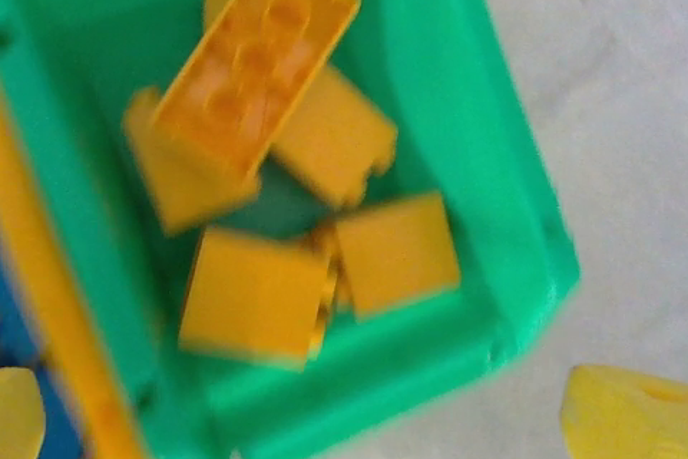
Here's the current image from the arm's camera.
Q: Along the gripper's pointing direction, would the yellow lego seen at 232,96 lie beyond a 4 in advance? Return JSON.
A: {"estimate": false}
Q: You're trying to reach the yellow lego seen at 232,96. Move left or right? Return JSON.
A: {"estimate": "left"}
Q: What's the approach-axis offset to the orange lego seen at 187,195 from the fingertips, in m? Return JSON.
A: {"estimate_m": 0.088}
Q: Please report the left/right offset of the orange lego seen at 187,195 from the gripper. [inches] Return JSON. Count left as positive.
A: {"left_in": 1.3}
